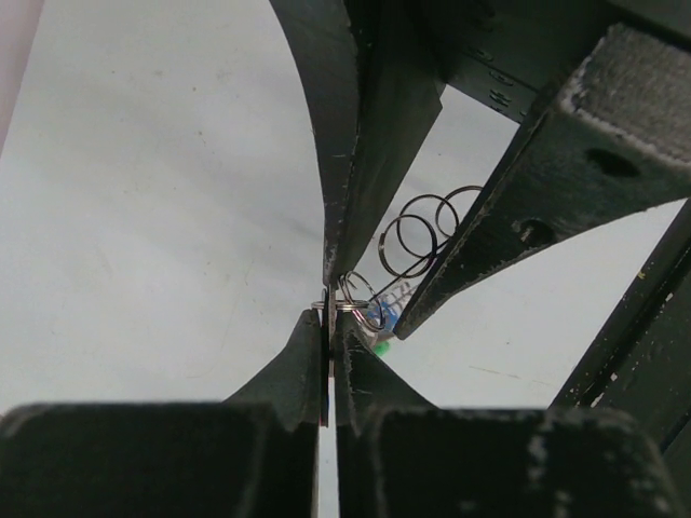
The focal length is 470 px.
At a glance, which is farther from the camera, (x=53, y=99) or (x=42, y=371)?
(x=42, y=371)

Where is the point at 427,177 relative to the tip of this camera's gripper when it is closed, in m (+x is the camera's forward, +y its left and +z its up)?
(0.272, -0.078, 0.093)

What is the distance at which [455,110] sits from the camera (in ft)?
1.339

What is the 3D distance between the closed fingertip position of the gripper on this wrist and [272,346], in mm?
354

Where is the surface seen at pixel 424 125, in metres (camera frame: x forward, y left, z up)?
(0.147, -0.025, 0.042)

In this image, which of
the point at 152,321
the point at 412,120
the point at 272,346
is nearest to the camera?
the point at 412,120

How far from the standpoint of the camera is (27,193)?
58.5 cm

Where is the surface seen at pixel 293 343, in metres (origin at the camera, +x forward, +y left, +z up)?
(0.110, 0.013, -0.020)

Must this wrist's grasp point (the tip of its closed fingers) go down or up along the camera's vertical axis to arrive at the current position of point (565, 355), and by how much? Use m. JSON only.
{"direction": "down", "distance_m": 0.063}

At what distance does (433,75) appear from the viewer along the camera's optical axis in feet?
0.427

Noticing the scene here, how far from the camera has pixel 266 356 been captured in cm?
49.1

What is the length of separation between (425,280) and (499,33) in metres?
0.068

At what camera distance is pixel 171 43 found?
0.497 m

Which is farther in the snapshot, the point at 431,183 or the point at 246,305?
the point at 246,305

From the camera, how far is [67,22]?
540 millimetres

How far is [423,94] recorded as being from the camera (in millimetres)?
131

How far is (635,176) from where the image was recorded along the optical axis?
62mm

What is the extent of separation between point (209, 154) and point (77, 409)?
0.492 metres

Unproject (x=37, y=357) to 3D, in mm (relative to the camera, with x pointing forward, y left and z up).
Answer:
(604, 411, -131)

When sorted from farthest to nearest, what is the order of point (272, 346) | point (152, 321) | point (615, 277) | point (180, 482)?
point (152, 321) > point (272, 346) > point (615, 277) > point (180, 482)

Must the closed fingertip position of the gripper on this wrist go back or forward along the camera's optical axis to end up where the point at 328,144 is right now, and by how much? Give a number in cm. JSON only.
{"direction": "back", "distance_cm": 3.1}

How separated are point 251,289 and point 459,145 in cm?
25.3

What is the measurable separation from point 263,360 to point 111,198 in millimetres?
266

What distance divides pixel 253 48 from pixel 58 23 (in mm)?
271

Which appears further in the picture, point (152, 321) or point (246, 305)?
point (152, 321)

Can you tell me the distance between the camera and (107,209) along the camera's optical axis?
54.5 cm

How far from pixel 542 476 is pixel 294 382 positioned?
0.060 metres
